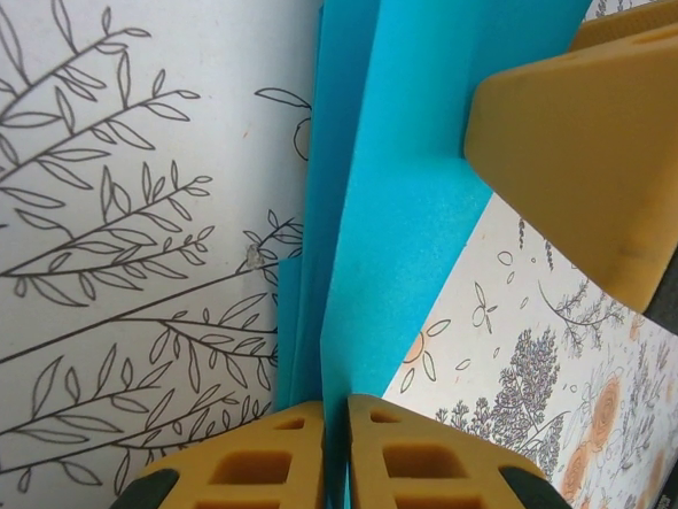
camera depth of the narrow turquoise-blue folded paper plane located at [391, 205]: 9.3 cm
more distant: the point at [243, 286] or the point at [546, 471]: the point at [546, 471]
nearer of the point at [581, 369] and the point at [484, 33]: the point at [484, 33]
